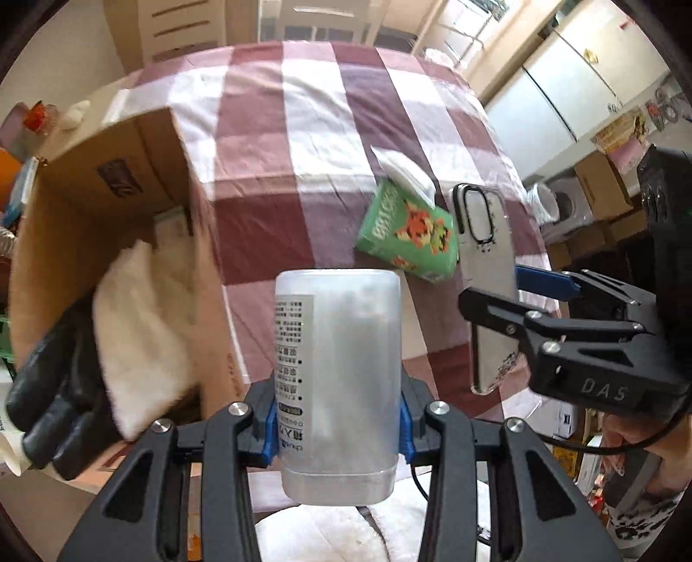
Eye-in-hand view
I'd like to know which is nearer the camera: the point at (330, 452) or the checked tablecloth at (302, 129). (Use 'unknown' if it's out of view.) point at (330, 452)
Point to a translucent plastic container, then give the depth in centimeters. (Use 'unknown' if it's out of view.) (337, 371), 8.1 cm
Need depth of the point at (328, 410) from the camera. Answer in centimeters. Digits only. 7.9
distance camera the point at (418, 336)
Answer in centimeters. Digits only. 31.1
